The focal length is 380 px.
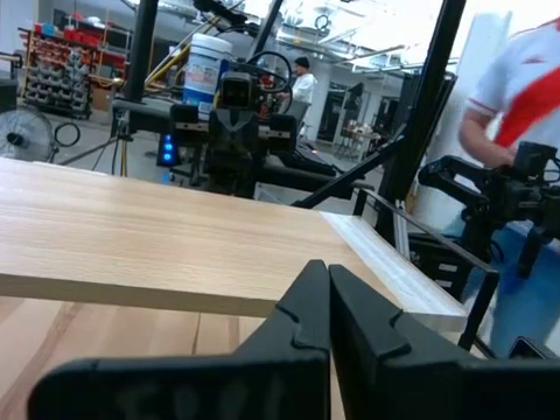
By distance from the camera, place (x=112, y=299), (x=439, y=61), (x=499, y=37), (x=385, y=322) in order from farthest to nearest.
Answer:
(x=499, y=37) > (x=439, y=61) > (x=112, y=299) > (x=385, y=322)

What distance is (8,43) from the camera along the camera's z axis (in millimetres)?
3243

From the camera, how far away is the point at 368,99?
11.357ft

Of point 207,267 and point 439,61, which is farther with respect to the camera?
point 439,61

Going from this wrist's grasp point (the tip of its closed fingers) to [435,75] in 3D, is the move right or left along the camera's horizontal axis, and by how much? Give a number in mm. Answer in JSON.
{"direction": "right", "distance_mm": 263}

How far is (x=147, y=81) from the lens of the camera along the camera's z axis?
1.041m

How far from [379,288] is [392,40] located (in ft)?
11.816

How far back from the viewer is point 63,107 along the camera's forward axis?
336.6cm

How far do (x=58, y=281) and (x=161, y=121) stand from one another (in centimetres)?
78.6

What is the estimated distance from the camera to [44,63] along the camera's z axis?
128.81 inches

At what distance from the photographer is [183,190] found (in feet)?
1.177

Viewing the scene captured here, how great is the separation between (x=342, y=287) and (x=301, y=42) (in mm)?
3643

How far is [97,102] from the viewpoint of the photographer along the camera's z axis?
11.371ft

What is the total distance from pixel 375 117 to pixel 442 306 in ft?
11.225

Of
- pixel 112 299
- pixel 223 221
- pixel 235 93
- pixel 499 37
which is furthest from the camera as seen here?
pixel 499 37

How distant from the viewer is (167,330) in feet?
1.261

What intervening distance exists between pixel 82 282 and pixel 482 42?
270.4 cm

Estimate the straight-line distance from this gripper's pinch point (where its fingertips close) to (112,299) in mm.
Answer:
130

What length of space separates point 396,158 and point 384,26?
123.45 inches

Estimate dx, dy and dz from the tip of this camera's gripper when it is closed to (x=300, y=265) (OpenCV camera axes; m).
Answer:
(-0.001, 0.019, 0.153)

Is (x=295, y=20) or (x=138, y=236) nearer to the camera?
(x=138, y=236)

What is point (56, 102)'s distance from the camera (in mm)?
3354

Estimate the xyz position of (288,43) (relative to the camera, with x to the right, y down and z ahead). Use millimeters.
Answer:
(82, -1491, 3386)

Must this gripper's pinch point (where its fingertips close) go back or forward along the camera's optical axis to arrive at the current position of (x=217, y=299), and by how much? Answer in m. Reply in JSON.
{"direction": "forward", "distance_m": 0.094}

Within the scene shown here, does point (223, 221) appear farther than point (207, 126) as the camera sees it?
No

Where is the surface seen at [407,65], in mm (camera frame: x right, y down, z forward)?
(1164, -1310, 3378)

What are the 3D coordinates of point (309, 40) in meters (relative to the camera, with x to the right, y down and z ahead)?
(0.272, -1.528, 3.390)
